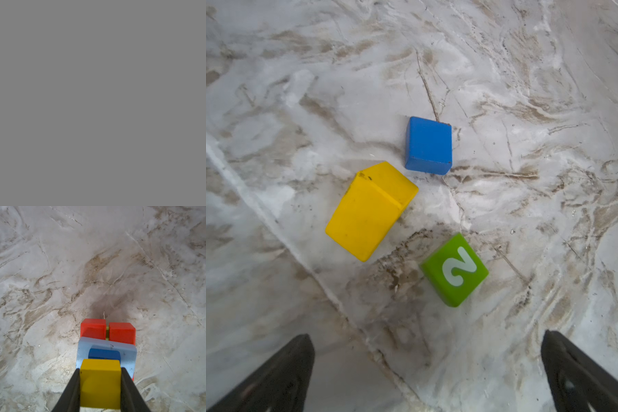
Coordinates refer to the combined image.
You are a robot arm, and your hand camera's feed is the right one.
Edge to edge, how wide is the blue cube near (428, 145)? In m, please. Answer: I'd say 0.031 metres.
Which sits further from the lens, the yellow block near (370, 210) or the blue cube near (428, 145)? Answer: The blue cube.
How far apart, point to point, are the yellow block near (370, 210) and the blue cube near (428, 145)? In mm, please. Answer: Around 59 millimetres.
